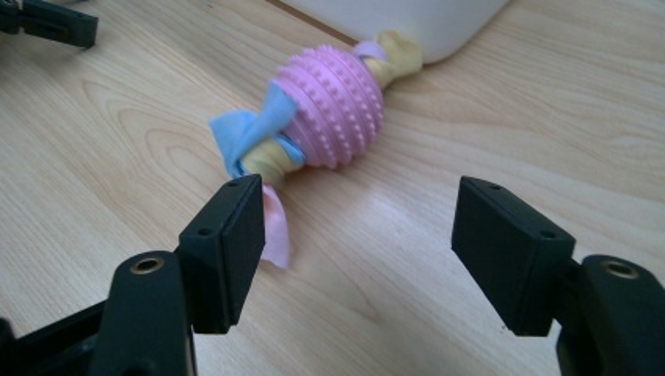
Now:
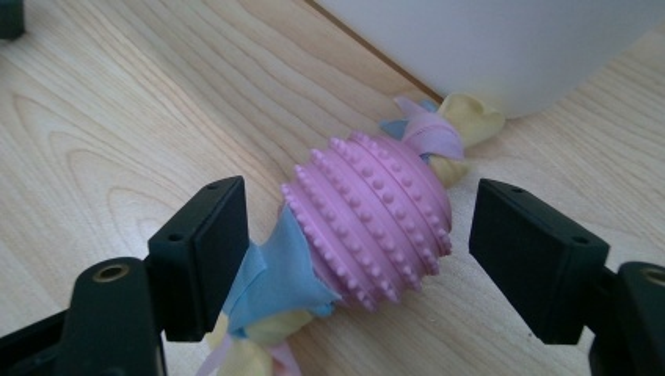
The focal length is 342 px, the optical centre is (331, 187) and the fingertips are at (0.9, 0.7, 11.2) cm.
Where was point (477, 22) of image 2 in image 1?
out of view
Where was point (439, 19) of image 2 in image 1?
out of view
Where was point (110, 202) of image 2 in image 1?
[148, 139]
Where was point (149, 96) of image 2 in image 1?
[179, 74]
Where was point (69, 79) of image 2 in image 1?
[122, 69]
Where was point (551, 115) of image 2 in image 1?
[465, 63]
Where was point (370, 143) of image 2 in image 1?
[332, 51]
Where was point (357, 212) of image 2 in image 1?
[326, 84]
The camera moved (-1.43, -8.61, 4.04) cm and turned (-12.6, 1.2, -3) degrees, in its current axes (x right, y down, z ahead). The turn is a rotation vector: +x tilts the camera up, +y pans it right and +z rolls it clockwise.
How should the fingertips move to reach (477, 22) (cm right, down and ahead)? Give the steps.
In image 1: out of view, so can't triangulate
Depth by eye ≈ 10.2 cm
Right of the camera = (x − centre x) × depth ÷ focal length = (477 − 331) × 10.2 ÷ 342 = 4.4 cm
Down from the camera = (y − centre y) × depth ÷ focal length = (22 − 187) × 10.2 ÷ 342 = -4.9 cm
From the fingertips = (right, down, depth) − fingertips = (4.4, -4.9, 10.2) − (0.9, 0.7, 11.2) = (3.5, -5.6, -1.0) cm
Between the fingers? no
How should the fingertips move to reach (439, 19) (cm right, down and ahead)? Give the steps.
In image 1: out of view, so can't triangulate
Depth by eye ≈ 11.2 cm
Right of the camera = (x − centre x) × depth ÷ focal length = (439 − 331) × 11.2 ÷ 342 = 3.5 cm
Down from the camera = (y − centre y) × depth ÷ focal length = (19 − 187) × 11.2 ÷ 342 = -5.5 cm
From the fingertips = (right, down, depth) − fingertips = (3.5, -5.5, 11.2) − (0.9, 0.7, 11.2) = (2.6, -6.2, 0.0) cm
Between the fingers? no
